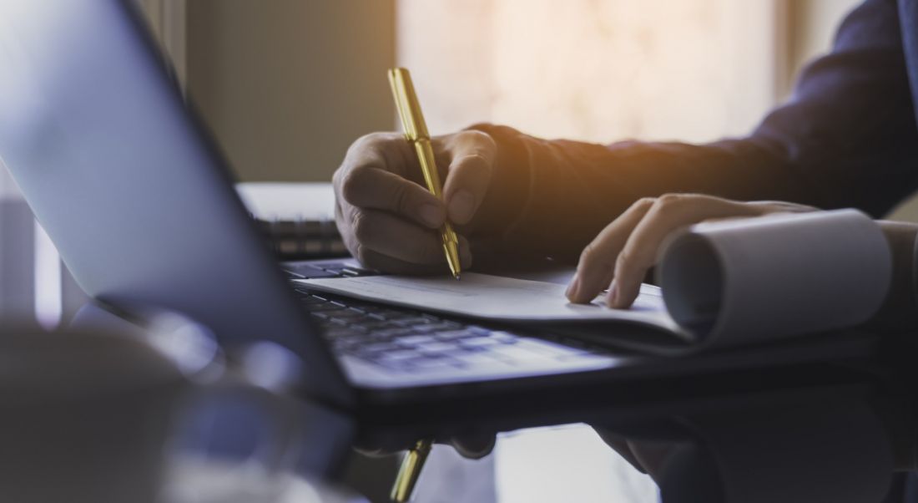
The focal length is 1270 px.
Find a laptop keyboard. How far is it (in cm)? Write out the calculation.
Location: (416, 332)
Edges: (301, 302), (593, 353)
Size in pixels = √((593 − 301)² + (353 − 302)²) = 296 px
Physical size ≈ 14.6 cm
Distance from the camera = focal length × physical size ÷ size in pixels = 1270 × 14.6 ÷ 296 = 62.6 cm
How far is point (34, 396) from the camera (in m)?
0.406
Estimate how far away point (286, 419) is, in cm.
45.1
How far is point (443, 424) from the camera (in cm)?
56.1
